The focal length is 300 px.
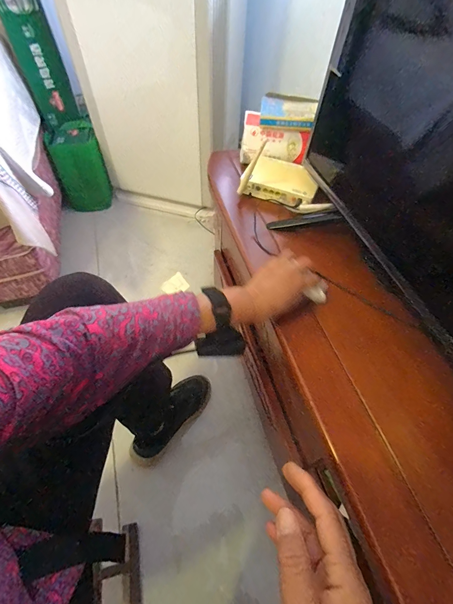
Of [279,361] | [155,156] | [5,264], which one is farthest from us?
[155,156]

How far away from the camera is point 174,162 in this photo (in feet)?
4.943

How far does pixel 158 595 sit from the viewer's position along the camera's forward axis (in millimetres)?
616

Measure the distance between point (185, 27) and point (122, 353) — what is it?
1445 mm

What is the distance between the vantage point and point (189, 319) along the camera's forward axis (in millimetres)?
375

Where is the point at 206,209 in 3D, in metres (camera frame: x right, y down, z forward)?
(-0.085, -0.396, 1.295)

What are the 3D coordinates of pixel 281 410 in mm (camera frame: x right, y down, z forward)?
(112, 220, 609)

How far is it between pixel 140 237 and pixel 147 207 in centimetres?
18.7

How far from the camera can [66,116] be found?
1.158m

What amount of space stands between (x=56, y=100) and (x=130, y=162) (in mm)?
334

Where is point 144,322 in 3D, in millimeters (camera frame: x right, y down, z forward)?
(-95, 24, 350)

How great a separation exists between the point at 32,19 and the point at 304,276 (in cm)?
122.6

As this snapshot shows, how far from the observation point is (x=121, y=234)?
1.291 meters

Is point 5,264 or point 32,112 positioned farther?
point 32,112

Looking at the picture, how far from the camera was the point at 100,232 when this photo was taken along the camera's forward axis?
128.5cm

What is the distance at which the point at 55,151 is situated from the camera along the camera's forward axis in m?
1.181

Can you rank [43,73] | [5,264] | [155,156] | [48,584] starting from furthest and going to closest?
[155,156], [43,73], [5,264], [48,584]

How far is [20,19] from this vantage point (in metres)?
0.943

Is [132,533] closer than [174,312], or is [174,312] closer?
[174,312]

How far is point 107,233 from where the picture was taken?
1288 millimetres

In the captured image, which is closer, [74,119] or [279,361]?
[279,361]

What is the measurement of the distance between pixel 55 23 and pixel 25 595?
4.697 feet

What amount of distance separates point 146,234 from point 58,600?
1.150 metres
